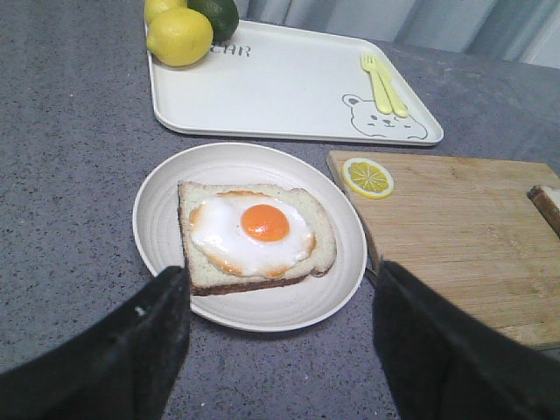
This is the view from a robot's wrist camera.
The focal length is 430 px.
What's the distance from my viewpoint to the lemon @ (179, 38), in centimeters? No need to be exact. Estimated at 48 centimeters.
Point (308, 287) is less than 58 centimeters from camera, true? Yes.
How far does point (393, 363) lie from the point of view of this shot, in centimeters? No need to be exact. Depth: 10 centimeters.
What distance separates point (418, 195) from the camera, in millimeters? Estimated at 460 millimeters.
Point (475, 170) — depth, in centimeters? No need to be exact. The depth is 52 centimeters.
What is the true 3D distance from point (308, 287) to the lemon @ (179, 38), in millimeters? I get 315 millimeters.
